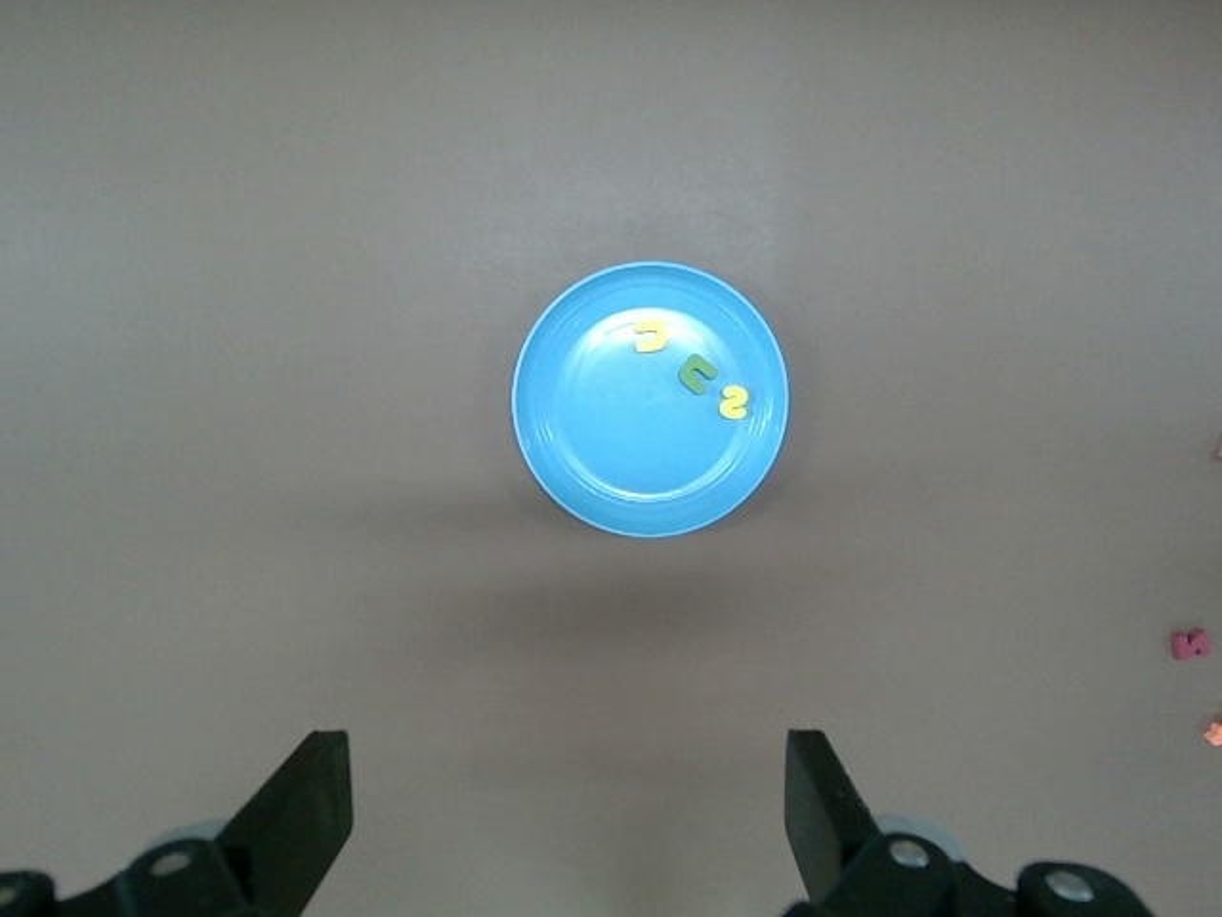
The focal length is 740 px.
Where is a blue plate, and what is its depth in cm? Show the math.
Pixel: (652, 390)
Endpoints: (512, 399), (787, 399)
Size in pixels = 787 - 512 = 275 px
Actual size ≈ 19.7 cm
Distance from the camera = focal length · actual size / size in pixels = 740 · 19.7 / 275 = 53.0 cm
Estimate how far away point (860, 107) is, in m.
0.522
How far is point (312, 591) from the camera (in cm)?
57.3
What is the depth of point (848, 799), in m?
0.120
